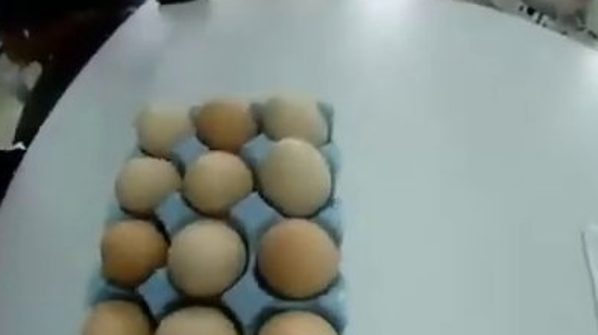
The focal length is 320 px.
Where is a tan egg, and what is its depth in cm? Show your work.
Position in the image: (298, 266)
Edges: (258, 259), (339, 259)
Apparent size = 339 − 258 = 81 px
Actual size ≈ 3.8 cm
Depth = focal length × actual size / apparent size = 320 × 3.8 / 81 = 15.0 cm
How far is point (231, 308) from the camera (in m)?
0.141
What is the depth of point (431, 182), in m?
0.224
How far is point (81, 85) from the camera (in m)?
0.301
